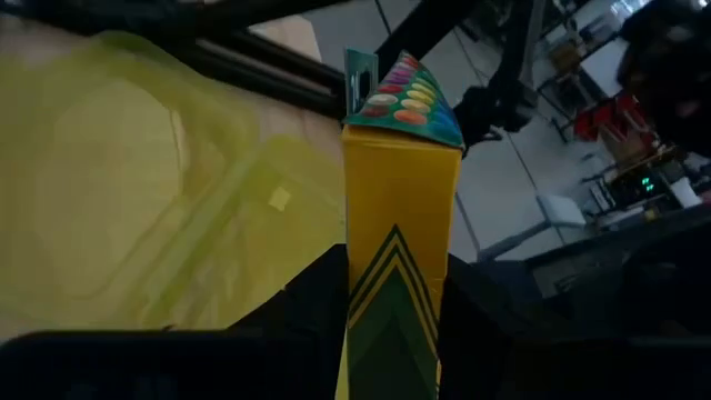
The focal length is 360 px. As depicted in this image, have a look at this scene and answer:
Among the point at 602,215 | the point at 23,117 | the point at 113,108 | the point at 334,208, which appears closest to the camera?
the point at 23,117

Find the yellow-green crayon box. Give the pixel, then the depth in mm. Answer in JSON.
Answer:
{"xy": [401, 222], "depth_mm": 74}

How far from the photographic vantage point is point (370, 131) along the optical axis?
0.07m

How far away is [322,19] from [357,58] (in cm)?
218.8

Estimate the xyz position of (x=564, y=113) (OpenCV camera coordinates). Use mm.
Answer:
(2115, -924, 3657)

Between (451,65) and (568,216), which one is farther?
(451,65)

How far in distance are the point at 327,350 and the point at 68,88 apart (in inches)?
11.38

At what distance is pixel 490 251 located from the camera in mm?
1130

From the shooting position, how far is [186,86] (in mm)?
321

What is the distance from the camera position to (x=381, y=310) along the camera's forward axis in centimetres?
8.0

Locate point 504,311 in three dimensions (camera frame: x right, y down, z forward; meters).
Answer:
(0.027, 0.020, 0.066)

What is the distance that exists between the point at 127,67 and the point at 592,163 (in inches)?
166.79

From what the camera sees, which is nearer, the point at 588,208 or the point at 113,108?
the point at 113,108

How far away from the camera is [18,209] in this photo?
0.656 feet

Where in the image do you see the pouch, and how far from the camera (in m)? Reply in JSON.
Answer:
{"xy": [132, 190], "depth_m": 0.246}

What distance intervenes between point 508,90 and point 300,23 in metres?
0.32

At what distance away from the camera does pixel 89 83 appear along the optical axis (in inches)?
10.33

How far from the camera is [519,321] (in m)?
0.06

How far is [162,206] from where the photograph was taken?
255 millimetres
